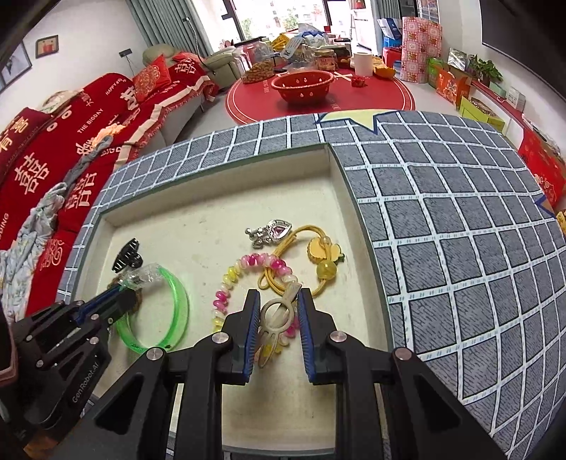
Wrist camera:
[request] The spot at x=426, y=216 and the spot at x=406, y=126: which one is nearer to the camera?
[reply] the spot at x=426, y=216
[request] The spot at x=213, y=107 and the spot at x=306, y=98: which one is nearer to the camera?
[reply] the spot at x=306, y=98
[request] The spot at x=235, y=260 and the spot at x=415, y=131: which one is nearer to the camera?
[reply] the spot at x=235, y=260
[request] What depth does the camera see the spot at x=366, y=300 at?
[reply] about 12.6 centimeters
